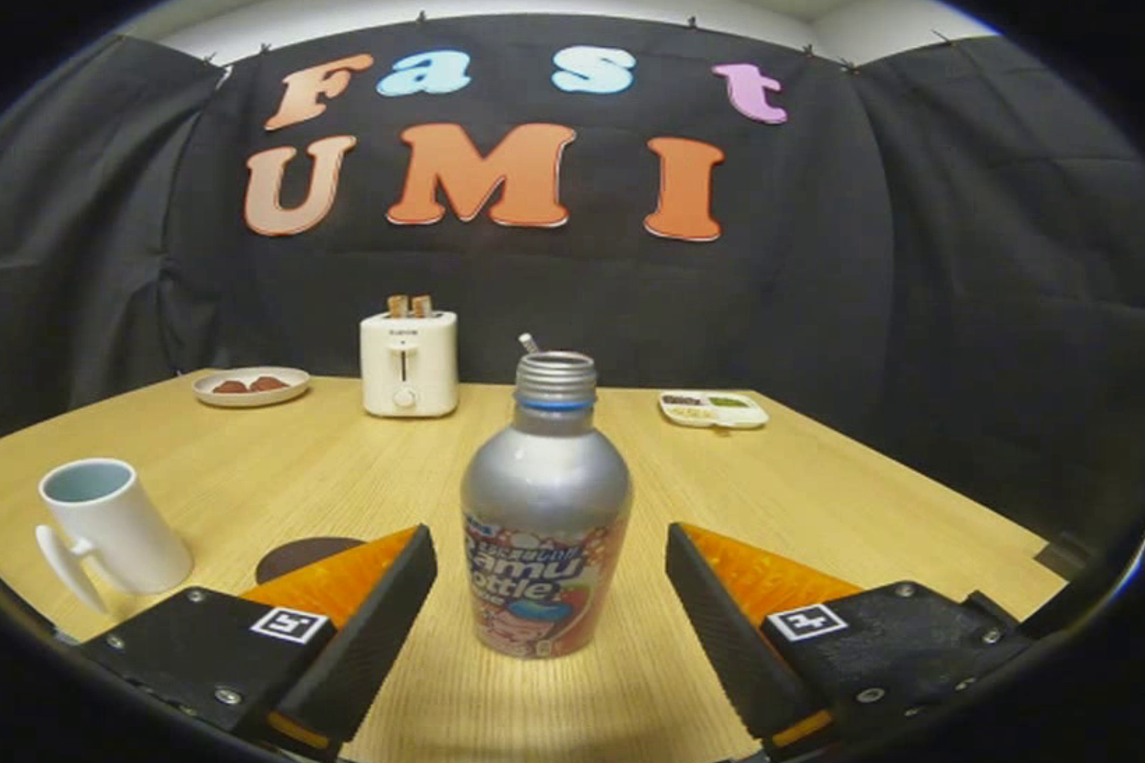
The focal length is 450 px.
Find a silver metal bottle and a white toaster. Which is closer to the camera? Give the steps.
Silver metal bottle: at (544, 509), depth ≈ 16.4 cm
White toaster: at (409, 363), depth ≈ 62.8 cm
Depths: 16.4 < 62.8
Closer: silver metal bottle
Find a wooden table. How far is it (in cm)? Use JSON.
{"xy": [862, 484], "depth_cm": 40.0}
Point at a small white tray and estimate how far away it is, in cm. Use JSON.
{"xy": [710, 409], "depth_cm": 68.2}
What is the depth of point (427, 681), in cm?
16.8
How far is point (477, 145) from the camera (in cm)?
86.7
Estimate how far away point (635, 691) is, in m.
0.165
